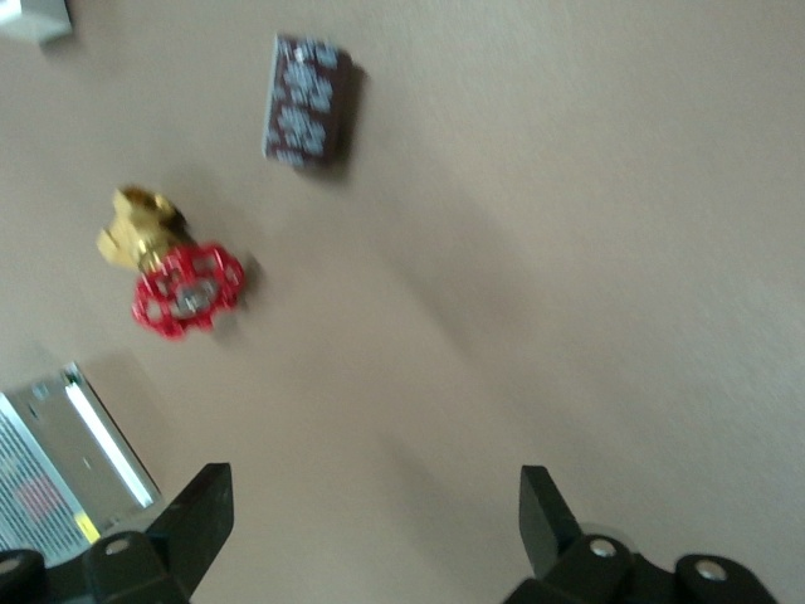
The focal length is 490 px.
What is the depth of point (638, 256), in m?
0.192
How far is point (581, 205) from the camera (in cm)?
19.3
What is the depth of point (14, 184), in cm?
27.7
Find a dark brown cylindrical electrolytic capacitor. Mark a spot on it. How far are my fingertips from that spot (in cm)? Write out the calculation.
Where the fingertips would meet: pixel (375, 491), depth ≈ 16.4 cm
Dark brown cylindrical electrolytic capacitor: pixel (308, 82), depth ≈ 18.6 cm
Forward = object depth - fingertip depth = 18.6 - 16.4 = 2.2 cm
Right of the fingertips ≈ -2.7 cm
Down from the fingertips ≈ -14.9 cm
Total distance = sqrt(forward^2 + right^2 + down^2) = sqrt(2.2^2 + (-2.7)^2 + (-14.9)^2) = 15.3 cm
